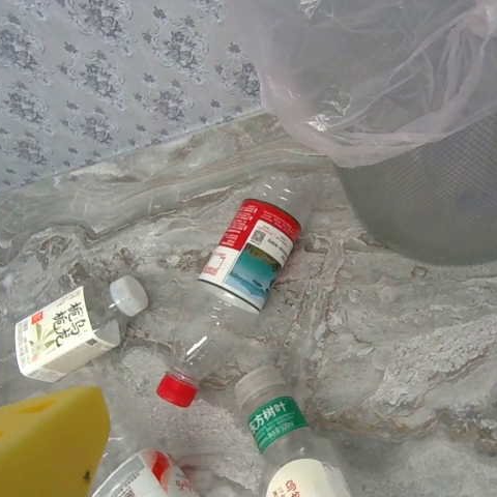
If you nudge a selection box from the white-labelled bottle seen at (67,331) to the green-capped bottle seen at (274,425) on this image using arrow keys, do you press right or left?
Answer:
Right
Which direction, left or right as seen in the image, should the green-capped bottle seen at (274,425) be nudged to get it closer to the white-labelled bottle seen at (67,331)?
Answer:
Left
